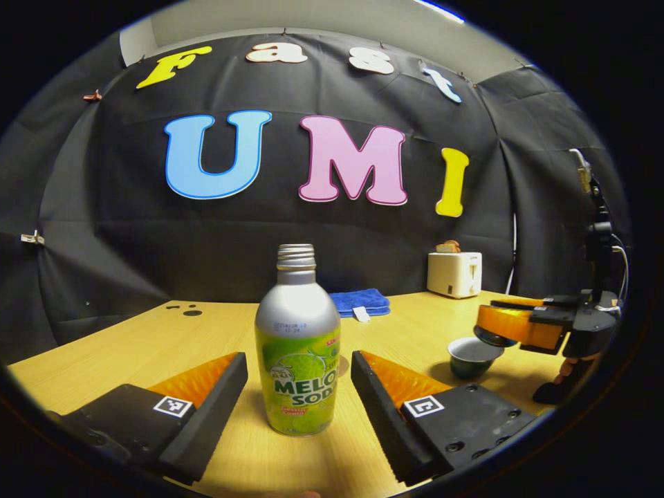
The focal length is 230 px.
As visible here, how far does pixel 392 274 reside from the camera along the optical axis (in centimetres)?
75.2

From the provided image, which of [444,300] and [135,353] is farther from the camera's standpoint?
[444,300]

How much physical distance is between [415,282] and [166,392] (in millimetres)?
817

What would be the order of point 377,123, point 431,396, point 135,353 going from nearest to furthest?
point 431,396 → point 135,353 → point 377,123

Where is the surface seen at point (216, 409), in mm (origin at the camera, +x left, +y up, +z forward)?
(54, -92, 71)

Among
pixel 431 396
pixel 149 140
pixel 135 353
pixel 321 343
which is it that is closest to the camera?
pixel 431 396

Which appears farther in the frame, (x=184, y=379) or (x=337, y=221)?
(x=337, y=221)

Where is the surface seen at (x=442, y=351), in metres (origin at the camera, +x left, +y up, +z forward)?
(-0.203, -0.200, 0.319)

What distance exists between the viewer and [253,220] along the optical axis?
58.7 centimetres

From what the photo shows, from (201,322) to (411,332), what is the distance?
0.497m

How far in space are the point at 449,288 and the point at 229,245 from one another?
0.751 m

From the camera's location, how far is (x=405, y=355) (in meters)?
0.322

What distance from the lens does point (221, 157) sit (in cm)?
52.5

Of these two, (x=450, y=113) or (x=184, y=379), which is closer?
(x=184, y=379)

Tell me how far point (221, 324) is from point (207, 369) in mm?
414

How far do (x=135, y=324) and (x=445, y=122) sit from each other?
1323 millimetres

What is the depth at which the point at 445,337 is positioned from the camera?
14.74 inches

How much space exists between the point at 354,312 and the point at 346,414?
1.224 feet

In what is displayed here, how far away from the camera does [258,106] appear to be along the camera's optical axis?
53.6 cm

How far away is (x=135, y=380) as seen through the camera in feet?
0.536

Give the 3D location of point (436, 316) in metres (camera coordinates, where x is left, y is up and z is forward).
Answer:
(-0.280, -0.196, 0.514)

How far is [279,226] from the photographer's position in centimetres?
61.3

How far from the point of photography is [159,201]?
48.8 centimetres
